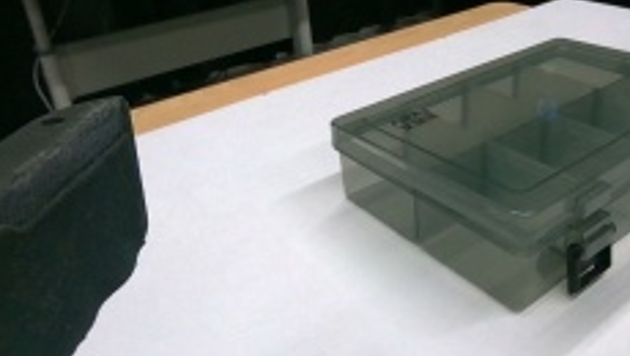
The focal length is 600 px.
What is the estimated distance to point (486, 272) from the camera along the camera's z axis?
252mm

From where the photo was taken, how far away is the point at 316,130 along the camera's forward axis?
0.417 meters

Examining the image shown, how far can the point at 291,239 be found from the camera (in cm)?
31.0

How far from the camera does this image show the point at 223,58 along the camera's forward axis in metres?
2.269

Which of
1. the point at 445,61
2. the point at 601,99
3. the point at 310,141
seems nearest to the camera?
the point at 601,99

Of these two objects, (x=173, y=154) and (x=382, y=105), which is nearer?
(x=382, y=105)

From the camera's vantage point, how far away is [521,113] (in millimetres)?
326

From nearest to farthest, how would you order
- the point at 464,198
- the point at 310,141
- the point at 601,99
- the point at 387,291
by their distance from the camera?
the point at 464,198 < the point at 387,291 < the point at 601,99 < the point at 310,141

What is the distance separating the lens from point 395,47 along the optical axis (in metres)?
0.612

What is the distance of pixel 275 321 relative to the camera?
0.262 metres

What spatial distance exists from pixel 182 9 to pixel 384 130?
6.596 feet

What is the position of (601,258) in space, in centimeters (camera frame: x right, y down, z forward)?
(12.4, 3.6, 24.7)

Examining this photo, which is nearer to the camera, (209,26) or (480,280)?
(480,280)

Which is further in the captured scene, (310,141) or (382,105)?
(310,141)

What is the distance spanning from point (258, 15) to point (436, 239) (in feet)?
5.665

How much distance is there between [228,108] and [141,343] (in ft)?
0.774

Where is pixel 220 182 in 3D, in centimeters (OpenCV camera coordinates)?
(-5.5, 0.2, 36.9)

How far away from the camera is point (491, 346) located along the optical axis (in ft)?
0.761

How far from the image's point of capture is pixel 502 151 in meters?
0.281

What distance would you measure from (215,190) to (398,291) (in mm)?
142

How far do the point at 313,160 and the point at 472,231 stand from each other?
0.155m

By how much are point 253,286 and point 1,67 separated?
6.276 feet

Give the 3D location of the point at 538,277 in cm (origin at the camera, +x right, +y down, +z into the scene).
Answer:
(9.2, 4.1, 23.8)
